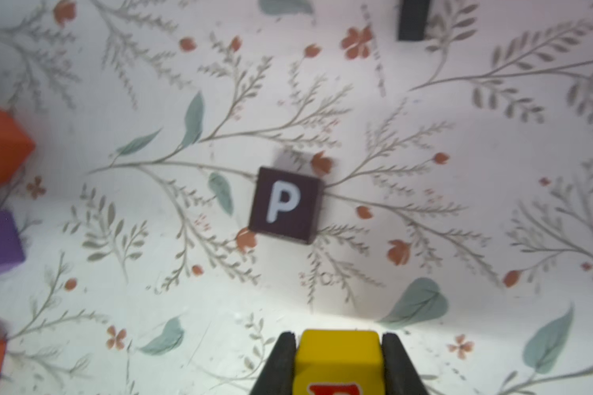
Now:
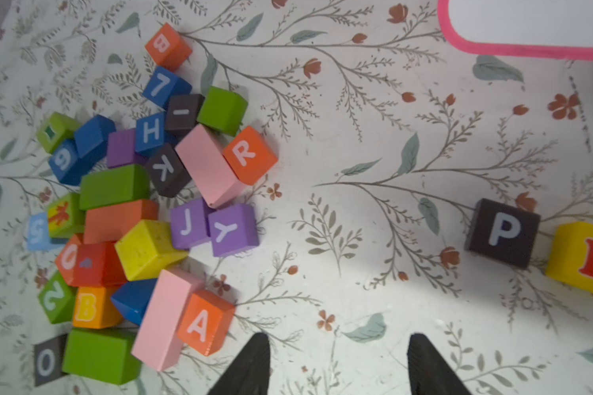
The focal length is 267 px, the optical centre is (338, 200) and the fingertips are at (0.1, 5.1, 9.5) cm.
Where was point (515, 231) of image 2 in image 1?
[294, 201]
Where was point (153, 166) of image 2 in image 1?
out of view
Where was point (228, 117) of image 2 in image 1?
out of view
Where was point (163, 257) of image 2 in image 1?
out of view
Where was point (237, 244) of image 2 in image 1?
out of view
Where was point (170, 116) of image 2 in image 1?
out of view
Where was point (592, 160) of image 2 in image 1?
[386, 105]
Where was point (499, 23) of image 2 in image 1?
out of view
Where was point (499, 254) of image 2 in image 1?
[285, 229]
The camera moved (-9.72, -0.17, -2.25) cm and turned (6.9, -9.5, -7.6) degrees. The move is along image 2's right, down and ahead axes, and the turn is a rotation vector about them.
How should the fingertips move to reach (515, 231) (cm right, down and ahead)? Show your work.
Same point in image 1: (294, 201)
Lens distortion: small
With the camera's turn undone = (294, 201) rotated by (-6.9, 9.5, 7.6) degrees = (337, 230)
Parallax in x = 337 − 515 = -178 px
Pixels from centre = 337 − 338 = -1 px
Depth = (focal length × move right − pixels from centre × move ahead) ÷ parallax = (267 × (-9.72) − (-1) × (-2.25)) ÷ (-178) = (-2595.24 − 2.25) ÷ (-178) = -2597.49 ÷ (-178) = 14.6 cm
Right of the camera = (x − centre x) × depth ÷ focal length = (515 − 338) × 14.6 ÷ 267 = 9.7 cm
Down from the camera = (y − centre y) × depth ÷ focal length = (231 − 200) × 14.6 ÷ 267 = 1.7 cm
From the fingertips = (right, down, depth) − fingertips = (9.7, 1.7, 14.6) − (0.1, 5.1, 9.5) = (9.6, -3.4, 5.1) cm
Between the fingers? no
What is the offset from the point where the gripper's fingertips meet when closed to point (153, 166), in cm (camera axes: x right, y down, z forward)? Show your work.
Same point in image 1: out of view, so can't triangulate
Estimated depth ≈ 21.9 cm
Right of the camera ≈ -15.2 cm
Down from the camera ≈ -2.6 cm
From the fingertips = (right, down, depth) − fingertips = (-15.2, -2.6, 21.9) − (0.1, 5.1, 9.5) = (-15.3, -7.7, 12.4) cm
Between the fingers? no
